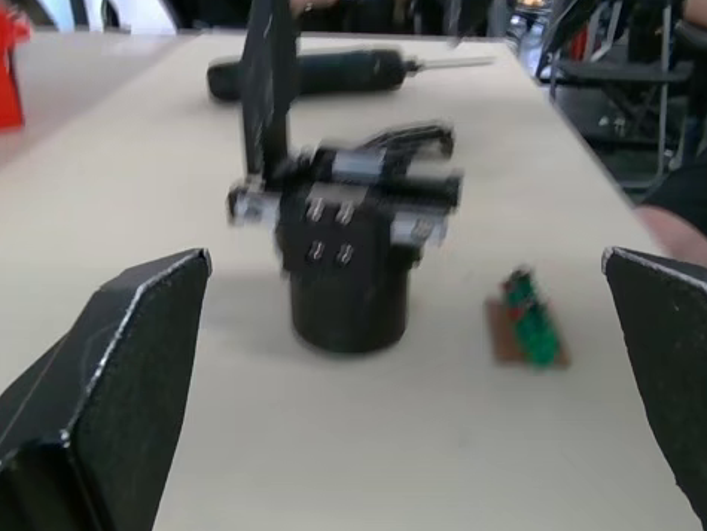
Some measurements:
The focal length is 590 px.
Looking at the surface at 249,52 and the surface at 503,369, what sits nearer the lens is the surface at 249,52.
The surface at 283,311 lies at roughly 25 centimeters from the camera.
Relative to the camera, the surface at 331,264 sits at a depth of 20 centimeters.
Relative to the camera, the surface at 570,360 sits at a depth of 23 centimeters.
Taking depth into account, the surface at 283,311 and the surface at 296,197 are 7 centimeters apart.
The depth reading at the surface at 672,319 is 8 centimeters.
